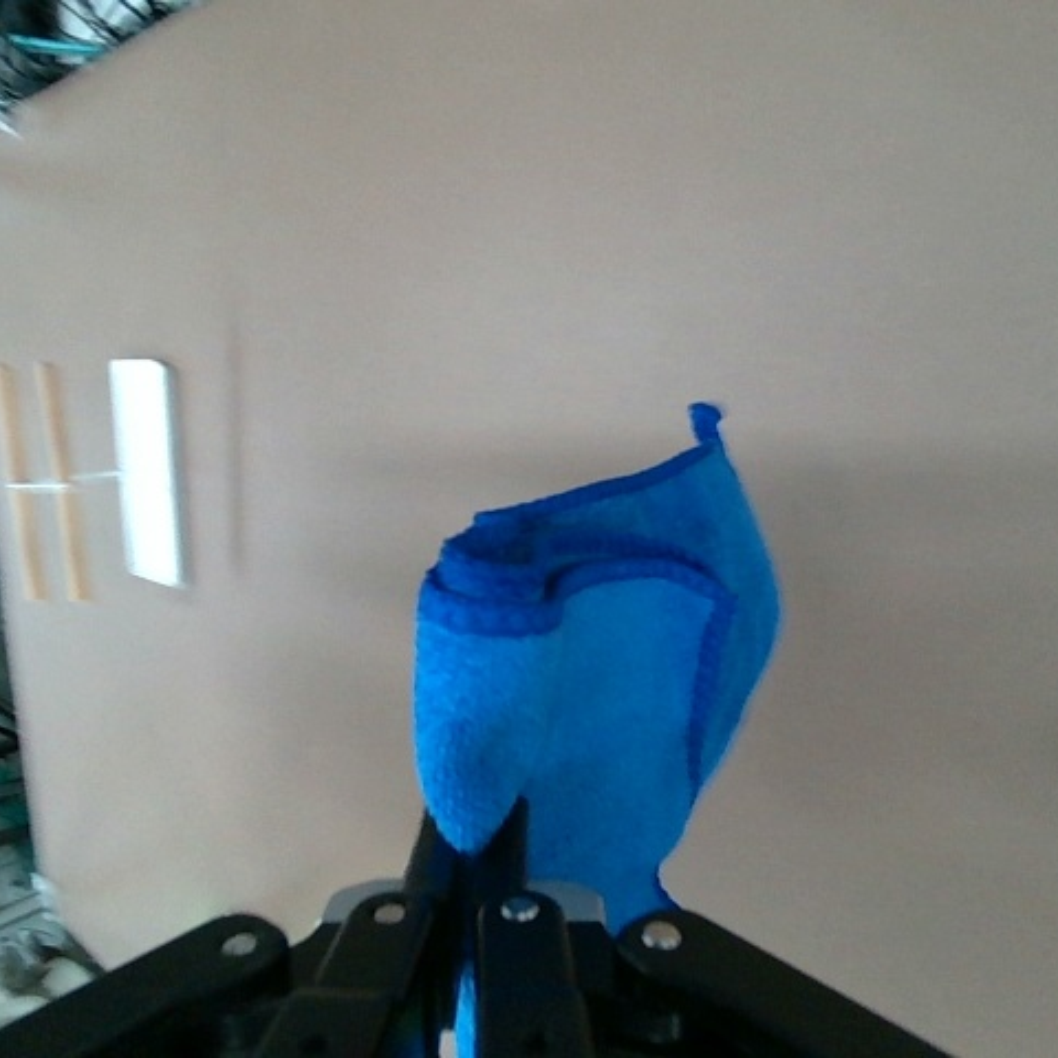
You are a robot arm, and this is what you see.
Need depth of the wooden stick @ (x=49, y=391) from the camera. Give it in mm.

Around 1024 mm.

